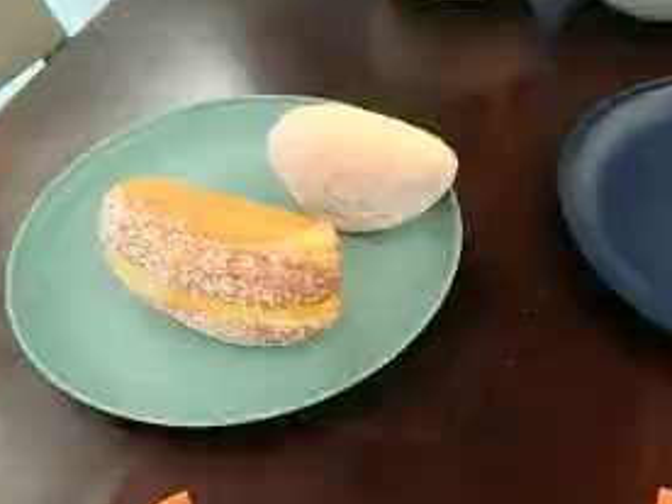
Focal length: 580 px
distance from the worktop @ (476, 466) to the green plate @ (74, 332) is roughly 0.220 m
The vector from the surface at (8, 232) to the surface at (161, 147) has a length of 0.107 m.
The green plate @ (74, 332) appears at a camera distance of 0.325 m.
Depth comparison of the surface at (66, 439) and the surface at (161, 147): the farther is the surface at (161, 147).
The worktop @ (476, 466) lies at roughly 0.257 m from the camera.
